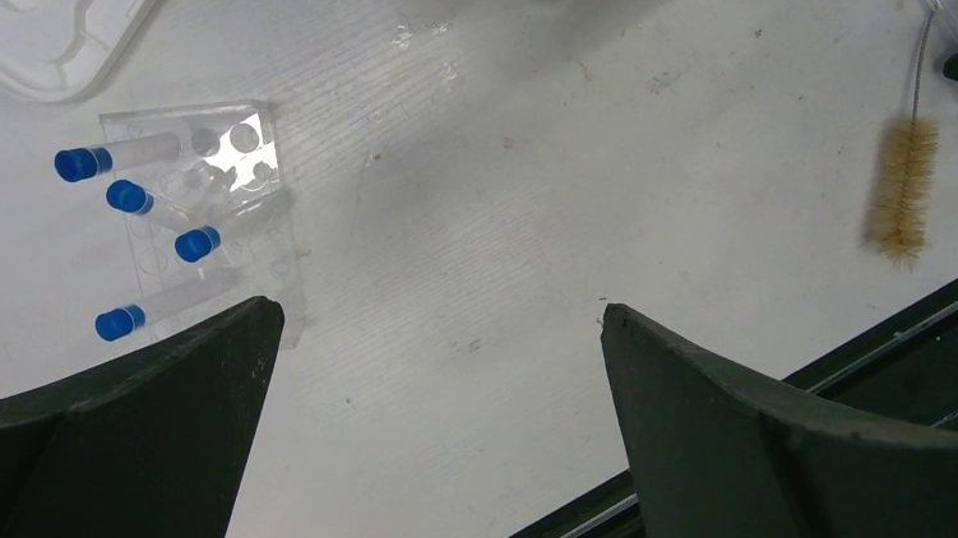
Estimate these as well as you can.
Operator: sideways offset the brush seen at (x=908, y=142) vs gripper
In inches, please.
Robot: 11.8 inches right
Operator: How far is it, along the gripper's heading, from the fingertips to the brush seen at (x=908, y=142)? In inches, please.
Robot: 8.0 inches
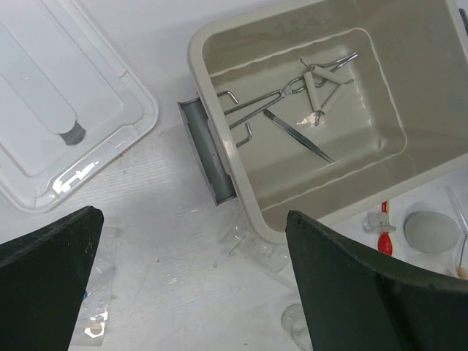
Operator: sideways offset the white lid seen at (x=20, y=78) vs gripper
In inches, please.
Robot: 8.8 inches left
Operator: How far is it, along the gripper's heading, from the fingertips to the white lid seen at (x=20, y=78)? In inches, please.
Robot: 10.2 inches
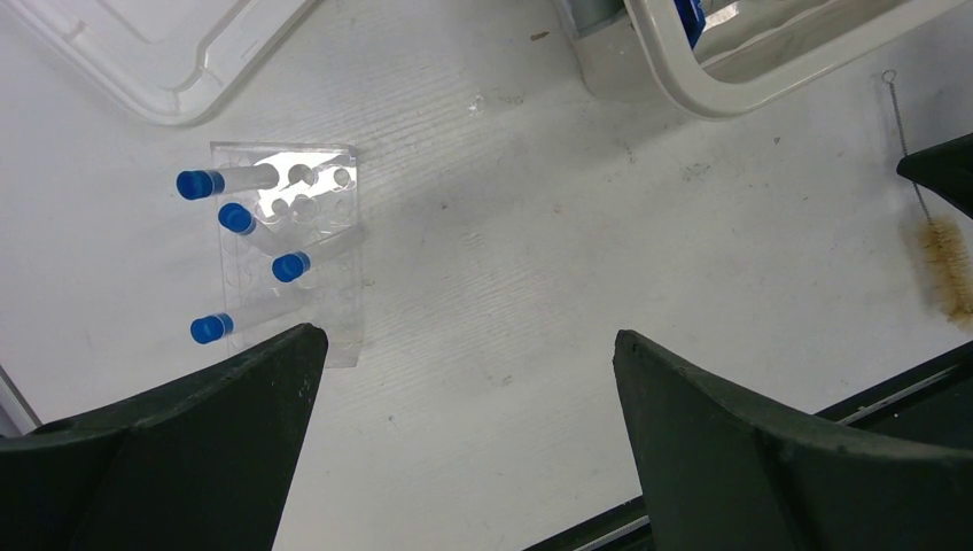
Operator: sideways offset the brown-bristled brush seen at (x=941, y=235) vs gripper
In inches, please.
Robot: 14.2 inches right
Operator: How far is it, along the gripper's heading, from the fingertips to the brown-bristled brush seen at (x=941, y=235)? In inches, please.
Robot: 7.6 inches
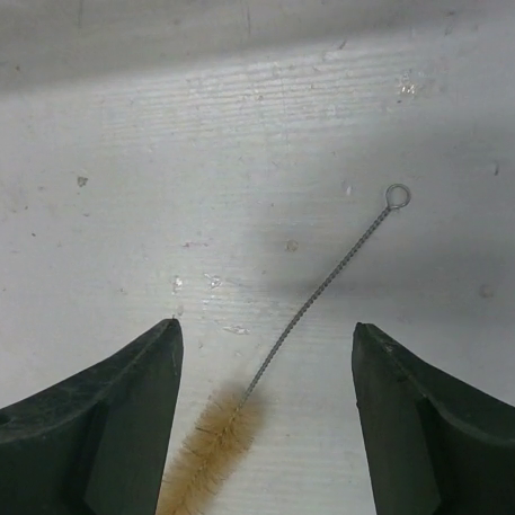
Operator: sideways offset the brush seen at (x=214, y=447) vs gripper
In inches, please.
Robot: 1.0 inches left
